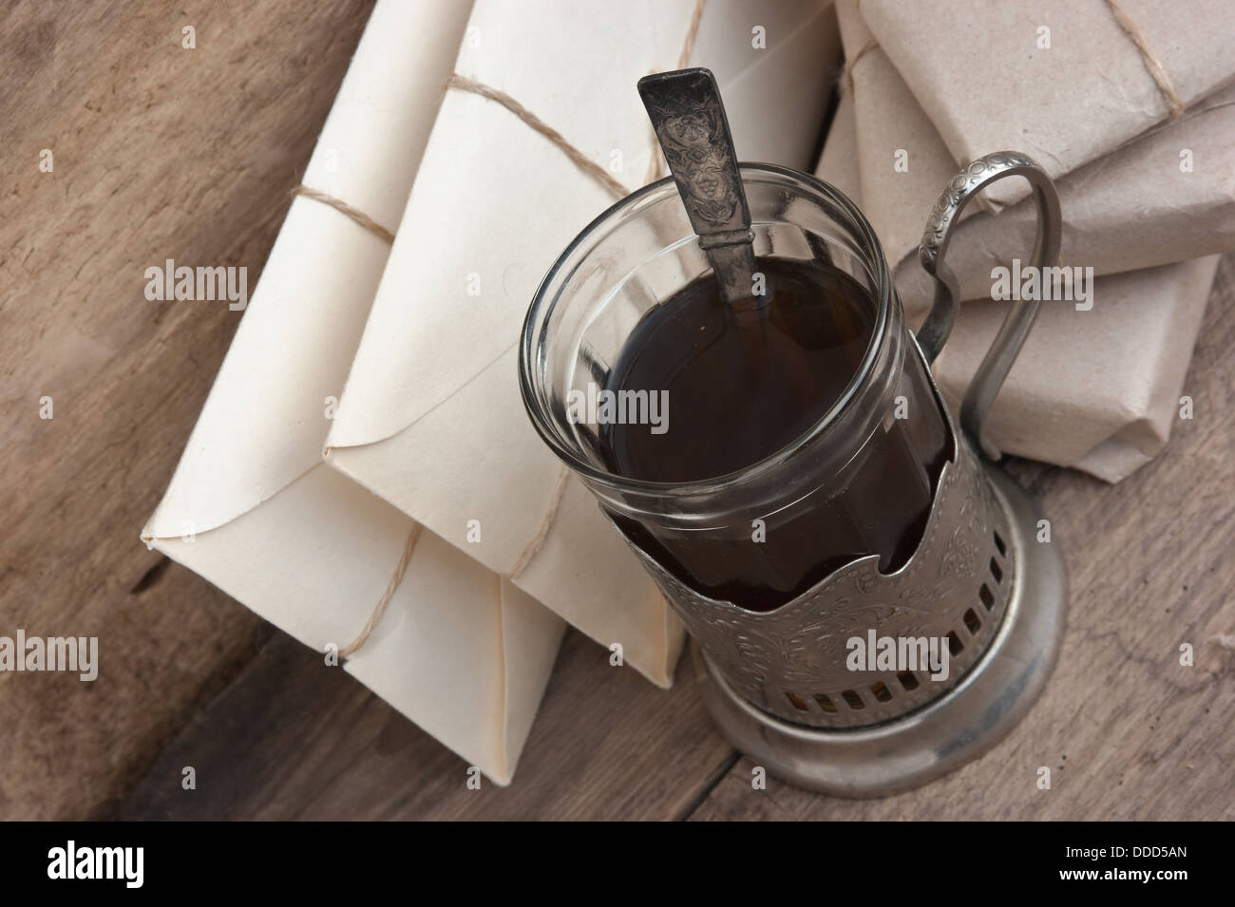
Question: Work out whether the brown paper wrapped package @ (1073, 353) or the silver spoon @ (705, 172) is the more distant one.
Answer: brown paper wrapped package

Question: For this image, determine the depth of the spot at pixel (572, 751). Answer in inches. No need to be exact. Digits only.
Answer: 15

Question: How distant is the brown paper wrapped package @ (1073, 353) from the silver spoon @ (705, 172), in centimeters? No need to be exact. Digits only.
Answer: 10

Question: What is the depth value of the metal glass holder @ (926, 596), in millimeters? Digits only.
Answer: 326

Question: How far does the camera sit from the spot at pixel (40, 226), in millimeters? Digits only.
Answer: 341

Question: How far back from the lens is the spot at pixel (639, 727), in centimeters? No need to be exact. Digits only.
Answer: 38

